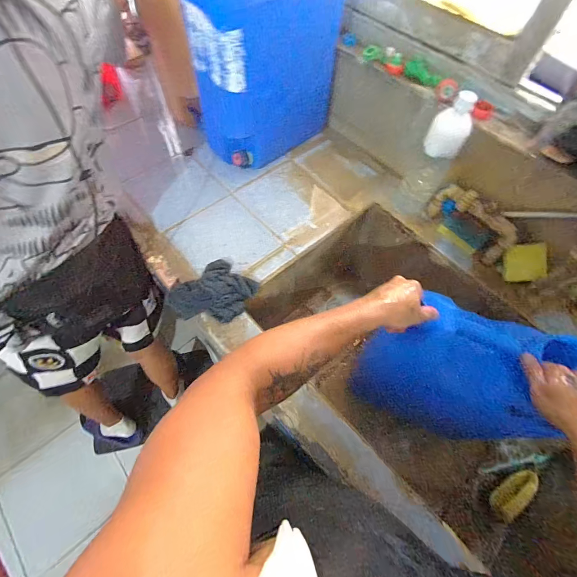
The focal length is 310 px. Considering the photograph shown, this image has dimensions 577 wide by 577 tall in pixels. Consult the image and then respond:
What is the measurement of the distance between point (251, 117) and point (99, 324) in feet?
1.948

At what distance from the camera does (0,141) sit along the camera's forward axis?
43.1 cm

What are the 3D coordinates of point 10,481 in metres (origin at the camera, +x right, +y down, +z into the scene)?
(-1.176, 0.815, 1.330)

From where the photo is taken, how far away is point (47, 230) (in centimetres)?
52.9

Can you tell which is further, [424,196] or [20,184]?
[424,196]

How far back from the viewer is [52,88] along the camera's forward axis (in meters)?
0.433

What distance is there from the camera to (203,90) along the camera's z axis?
2.376 ft

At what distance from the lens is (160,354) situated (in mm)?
1293

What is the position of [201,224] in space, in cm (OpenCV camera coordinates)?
(-20.5, -15.1, 74.3)

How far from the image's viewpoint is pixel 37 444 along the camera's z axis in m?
1.365

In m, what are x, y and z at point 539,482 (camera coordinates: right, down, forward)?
(0.617, 0.477, 0.774)

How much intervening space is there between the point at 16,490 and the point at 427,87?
202.7 centimetres

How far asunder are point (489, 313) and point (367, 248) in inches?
13.67

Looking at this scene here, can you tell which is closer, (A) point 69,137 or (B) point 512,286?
(A) point 69,137

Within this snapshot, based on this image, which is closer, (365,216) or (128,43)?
(365,216)

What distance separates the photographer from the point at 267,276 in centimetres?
67.6

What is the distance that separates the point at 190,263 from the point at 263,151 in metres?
0.365

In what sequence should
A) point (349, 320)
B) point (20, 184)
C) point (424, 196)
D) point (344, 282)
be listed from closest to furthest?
point (349, 320) < point (20, 184) < point (424, 196) < point (344, 282)

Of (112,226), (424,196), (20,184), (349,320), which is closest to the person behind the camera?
(349,320)

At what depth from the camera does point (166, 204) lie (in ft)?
2.488

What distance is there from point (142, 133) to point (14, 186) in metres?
0.897

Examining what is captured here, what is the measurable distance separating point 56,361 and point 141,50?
1.095 metres

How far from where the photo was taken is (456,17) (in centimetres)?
65.4
